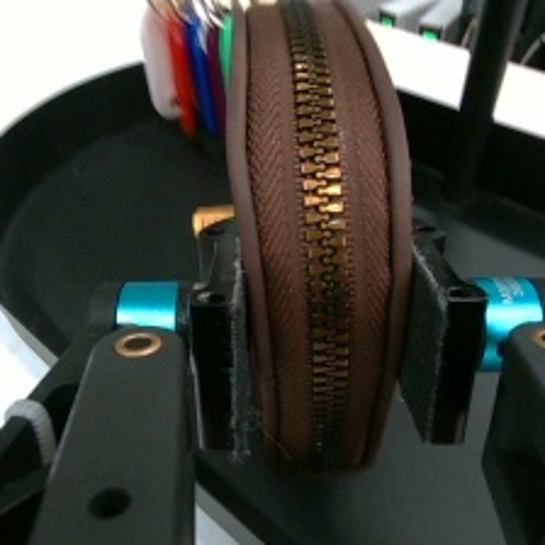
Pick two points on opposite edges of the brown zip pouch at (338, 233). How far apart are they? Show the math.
Real span ≈ 2.9 cm
Opposite edges: (242, 242), (410, 228)
Span in pixels = sqrt((410 - 242)^2 + (242 - 228)^2) = 169 px
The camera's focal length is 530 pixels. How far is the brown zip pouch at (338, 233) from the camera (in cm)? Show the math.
Depth = focal length * real span / span in pixels = 530 * 2.9 / 169 = 9.1 cm
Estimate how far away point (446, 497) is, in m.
0.13
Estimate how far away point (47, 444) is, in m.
0.07
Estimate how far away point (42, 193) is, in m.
0.22
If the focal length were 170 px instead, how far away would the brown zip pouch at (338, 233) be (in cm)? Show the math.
Depth = focal length * real span / span in pixels = 170 * 2.9 / 169 = 2.9 cm
